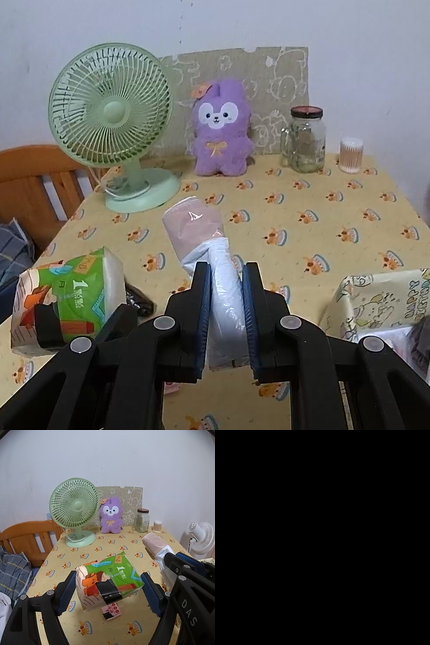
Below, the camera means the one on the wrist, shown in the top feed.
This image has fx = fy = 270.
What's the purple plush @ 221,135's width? I'd put it at 0.126 m.
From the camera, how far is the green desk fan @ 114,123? Depth: 0.384 m.
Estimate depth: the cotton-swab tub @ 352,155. Close to 0.553 m.
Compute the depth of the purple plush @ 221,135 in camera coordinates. Somewhere near 0.571 m.
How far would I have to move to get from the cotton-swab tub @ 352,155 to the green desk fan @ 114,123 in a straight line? 0.491 m or so.
